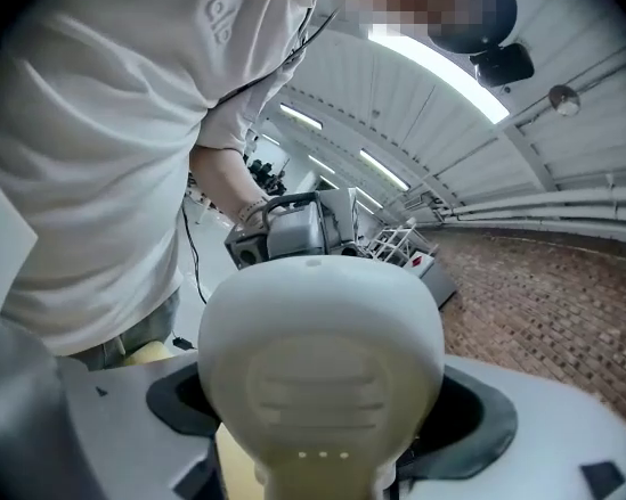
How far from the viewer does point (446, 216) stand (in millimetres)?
2844

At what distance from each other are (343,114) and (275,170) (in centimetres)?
204.9

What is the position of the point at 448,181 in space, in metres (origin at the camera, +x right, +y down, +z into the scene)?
(2.212, -1.175, 2.339)

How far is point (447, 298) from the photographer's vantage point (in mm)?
1755

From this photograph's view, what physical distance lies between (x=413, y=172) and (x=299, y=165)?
2.61m

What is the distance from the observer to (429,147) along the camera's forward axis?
2106 millimetres

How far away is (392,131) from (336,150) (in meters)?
1.75

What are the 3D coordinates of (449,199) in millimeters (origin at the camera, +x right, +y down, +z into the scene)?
(2349, -917, 2494)

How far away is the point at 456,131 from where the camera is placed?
4.915ft

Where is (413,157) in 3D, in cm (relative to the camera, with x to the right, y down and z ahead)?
(172.5, -164.4, 260.8)

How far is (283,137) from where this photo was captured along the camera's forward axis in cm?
403.5

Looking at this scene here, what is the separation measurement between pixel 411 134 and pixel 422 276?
2124mm

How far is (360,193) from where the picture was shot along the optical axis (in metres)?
4.06

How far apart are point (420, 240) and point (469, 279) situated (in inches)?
64.17

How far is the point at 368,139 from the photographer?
2755 millimetres

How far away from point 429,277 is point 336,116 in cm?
309.2

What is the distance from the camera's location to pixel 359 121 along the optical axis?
275.4cm

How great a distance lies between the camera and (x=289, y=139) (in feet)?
13.25
